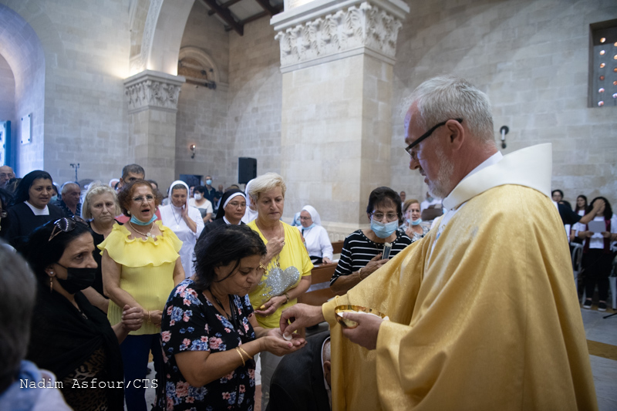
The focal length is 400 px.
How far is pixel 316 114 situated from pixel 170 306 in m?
5.16

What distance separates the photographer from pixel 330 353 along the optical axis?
1.72 metres

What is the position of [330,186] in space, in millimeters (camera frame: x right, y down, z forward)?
(344, -290, 6250)

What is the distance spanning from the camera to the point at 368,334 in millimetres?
1354

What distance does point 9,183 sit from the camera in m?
5.39

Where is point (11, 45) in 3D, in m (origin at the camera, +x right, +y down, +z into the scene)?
(-8.98, -4.82, 12.07)

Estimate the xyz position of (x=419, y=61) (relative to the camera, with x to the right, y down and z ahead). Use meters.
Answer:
(2.78, -3.60, 9.97)

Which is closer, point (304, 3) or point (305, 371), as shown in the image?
point (305, 371)

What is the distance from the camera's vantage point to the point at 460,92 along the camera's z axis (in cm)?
143

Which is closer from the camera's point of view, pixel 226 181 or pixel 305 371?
pixel 305 371

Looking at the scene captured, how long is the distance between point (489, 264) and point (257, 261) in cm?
95

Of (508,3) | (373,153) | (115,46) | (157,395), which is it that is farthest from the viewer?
(115,46)

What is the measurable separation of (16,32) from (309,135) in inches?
405

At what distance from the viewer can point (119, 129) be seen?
39.9 feet

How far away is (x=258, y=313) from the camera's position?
7.80ft

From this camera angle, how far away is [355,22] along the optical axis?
19.1 ft

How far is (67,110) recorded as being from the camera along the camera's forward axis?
11.2m

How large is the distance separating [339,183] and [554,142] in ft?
16.2

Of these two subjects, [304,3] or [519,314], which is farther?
[304,3]

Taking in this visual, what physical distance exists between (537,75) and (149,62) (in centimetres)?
985

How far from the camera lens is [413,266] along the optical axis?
160 centimetres

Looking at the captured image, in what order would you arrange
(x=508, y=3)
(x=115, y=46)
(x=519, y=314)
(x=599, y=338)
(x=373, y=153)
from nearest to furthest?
(x=519, y=314), (x=599, y=338), (x=373, y=153), (x=508, y=3), (x=115, y=46)

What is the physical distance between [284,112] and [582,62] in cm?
584
